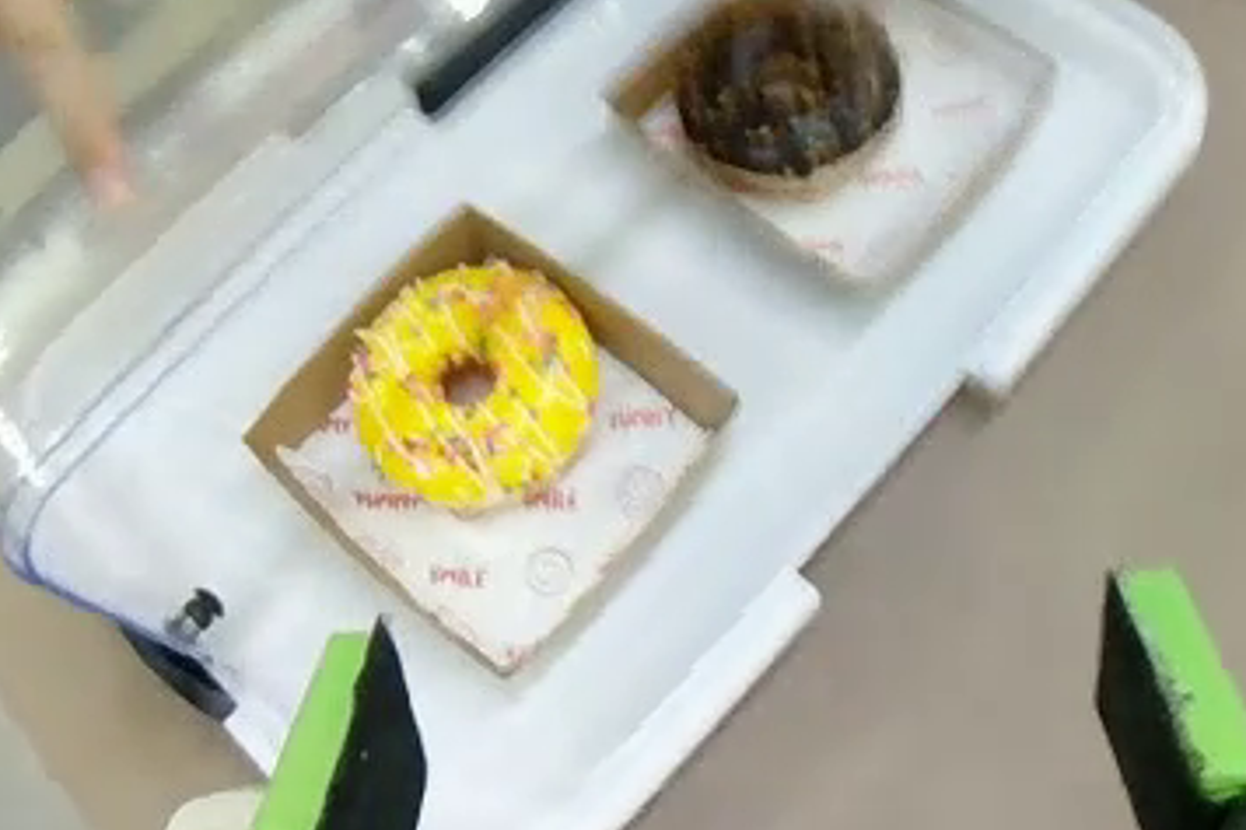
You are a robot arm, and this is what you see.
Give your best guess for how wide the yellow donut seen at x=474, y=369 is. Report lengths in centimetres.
9.4 centimetres
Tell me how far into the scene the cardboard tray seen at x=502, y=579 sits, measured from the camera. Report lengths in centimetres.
45.3 centimetres
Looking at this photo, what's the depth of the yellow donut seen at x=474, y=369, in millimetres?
477 millimetres
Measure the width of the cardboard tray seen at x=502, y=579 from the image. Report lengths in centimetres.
14.3 centimetres
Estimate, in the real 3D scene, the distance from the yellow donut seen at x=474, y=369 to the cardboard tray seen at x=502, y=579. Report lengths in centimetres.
8.1 centimetres
